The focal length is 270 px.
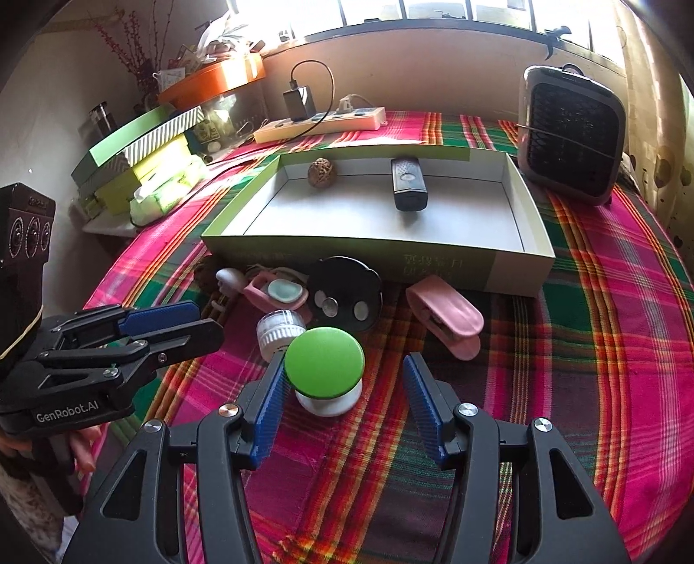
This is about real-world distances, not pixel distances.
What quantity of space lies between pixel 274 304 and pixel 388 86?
0.57 meters

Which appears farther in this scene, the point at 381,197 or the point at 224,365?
the point at 381,197

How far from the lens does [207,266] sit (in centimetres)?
17.9

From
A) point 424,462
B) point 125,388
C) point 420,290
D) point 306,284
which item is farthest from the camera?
point 306,284

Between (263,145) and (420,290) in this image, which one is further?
(263,145)

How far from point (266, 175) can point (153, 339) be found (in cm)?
20.3

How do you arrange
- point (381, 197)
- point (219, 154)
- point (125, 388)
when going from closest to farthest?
point (125, 388)
point (381, 197)
point (219, 154)

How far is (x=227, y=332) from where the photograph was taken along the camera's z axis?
0.542 feet

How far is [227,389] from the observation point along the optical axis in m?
0.14

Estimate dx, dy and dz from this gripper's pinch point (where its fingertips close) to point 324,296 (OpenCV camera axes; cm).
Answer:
(-1.3, -3.4, 1.9)

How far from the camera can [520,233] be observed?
16.8 cm

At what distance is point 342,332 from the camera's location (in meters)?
0.11

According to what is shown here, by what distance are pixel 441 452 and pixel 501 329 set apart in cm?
9.2

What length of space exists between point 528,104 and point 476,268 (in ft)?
0.63

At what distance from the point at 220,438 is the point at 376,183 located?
242mm

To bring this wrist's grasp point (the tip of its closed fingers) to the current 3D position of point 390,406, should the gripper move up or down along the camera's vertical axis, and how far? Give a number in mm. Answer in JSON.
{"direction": "down", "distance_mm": 19}

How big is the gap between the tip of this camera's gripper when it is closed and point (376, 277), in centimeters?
4.5

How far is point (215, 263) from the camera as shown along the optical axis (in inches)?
7.18

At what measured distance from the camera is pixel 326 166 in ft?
0.79

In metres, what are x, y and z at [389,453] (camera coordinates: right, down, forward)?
(0.020, 0.073, 0.103)

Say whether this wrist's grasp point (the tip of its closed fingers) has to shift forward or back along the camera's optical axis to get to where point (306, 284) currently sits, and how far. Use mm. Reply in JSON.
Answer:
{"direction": "forward", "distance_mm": 25}

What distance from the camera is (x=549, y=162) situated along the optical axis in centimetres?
17.8

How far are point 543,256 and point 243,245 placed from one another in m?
0.19

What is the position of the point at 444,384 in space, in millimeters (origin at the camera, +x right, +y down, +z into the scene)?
(37, 35, 90)

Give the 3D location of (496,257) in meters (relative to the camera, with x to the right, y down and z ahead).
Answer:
(0.079, -0.018, 0.123)

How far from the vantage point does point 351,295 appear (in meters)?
0.14
